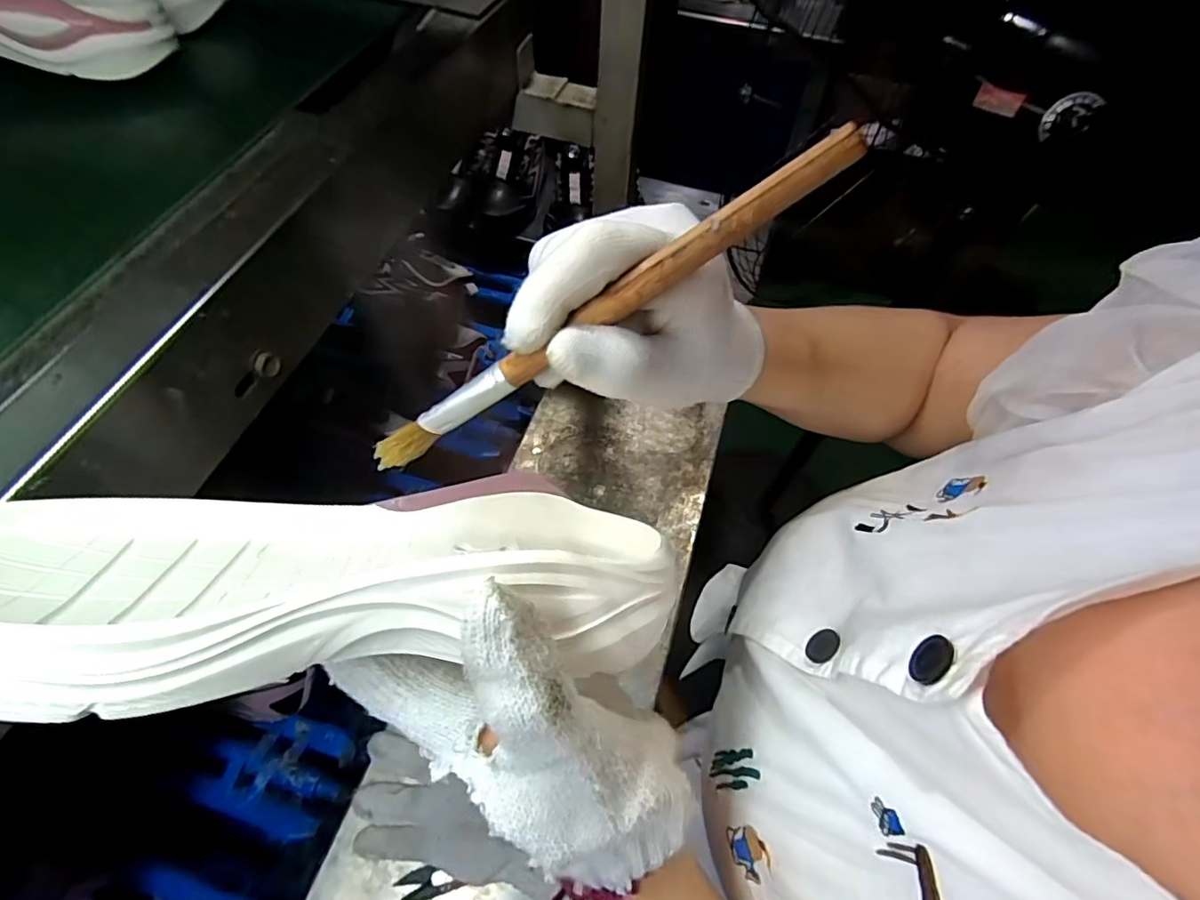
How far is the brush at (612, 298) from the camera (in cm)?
18.2
